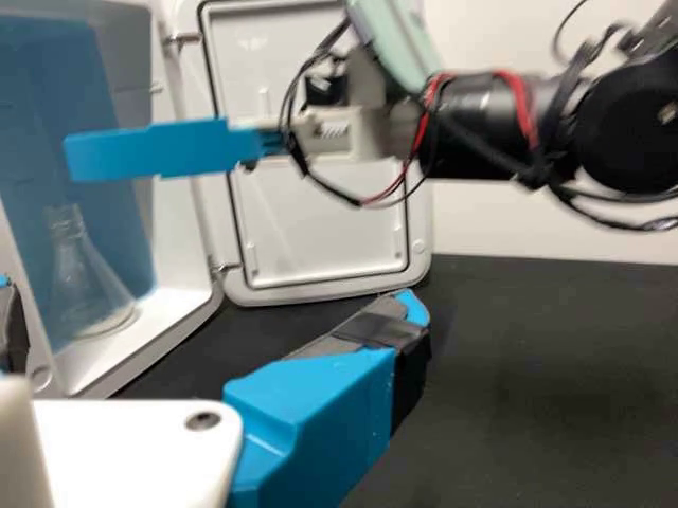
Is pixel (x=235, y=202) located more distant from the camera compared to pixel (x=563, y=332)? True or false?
true

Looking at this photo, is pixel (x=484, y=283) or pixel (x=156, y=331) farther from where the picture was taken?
pixel (x=484, y=283)

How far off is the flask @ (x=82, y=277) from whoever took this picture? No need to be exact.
52 centimeters

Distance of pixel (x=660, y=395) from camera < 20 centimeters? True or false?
false

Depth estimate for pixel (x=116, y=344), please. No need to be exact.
49 centimeters

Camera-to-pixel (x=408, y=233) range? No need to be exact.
59 centimeters

